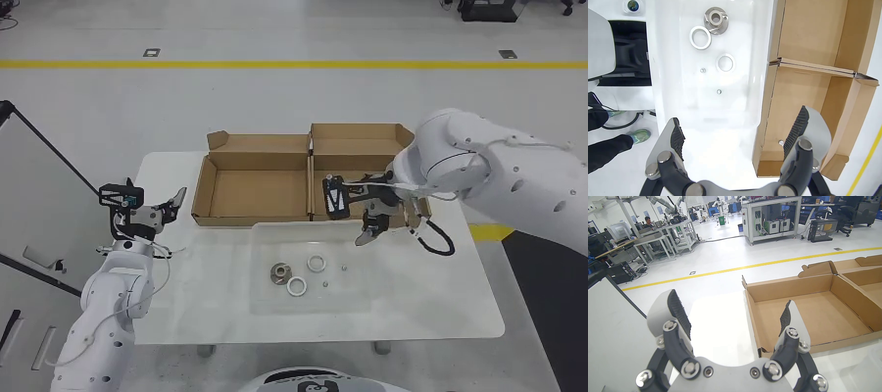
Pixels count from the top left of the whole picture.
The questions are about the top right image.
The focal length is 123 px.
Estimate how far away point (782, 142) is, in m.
0.403
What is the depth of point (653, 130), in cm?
107.7
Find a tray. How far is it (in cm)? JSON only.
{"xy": [666, 83], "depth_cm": 30.6}
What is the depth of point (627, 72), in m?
0.588
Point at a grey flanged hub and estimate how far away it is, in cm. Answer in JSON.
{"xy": [715, 20], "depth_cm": 26.7}
